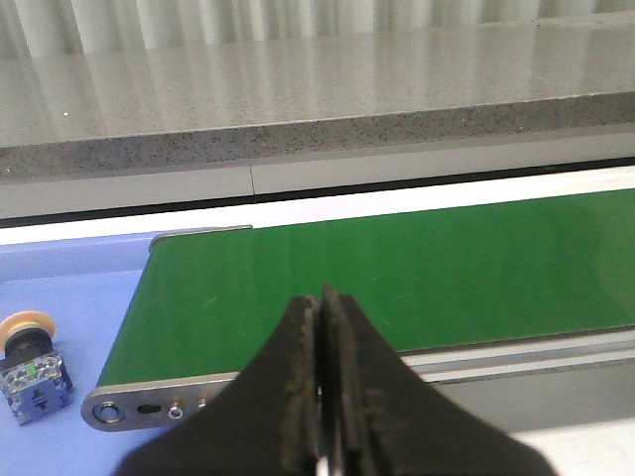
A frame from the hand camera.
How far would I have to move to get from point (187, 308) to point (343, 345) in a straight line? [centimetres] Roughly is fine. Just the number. 23
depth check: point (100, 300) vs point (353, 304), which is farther point (100, 300)
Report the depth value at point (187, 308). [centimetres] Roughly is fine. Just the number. 30
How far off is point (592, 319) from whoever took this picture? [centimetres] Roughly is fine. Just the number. 27
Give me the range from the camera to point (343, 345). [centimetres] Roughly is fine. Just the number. 9
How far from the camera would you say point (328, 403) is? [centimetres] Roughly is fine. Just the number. 10
